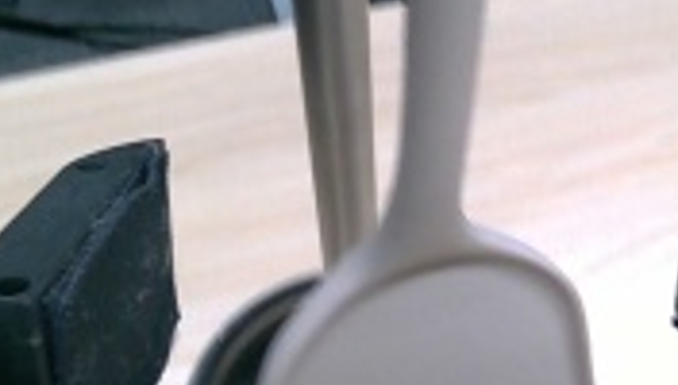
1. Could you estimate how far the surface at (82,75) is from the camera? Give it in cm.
About 51.4cm.
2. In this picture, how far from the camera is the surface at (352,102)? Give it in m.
About 0.205m.
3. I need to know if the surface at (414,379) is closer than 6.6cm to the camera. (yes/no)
No.
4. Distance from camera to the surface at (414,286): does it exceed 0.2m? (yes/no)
No.
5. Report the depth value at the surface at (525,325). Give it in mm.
About 161mm.
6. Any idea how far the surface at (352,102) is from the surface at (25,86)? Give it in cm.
About 36.1cm.
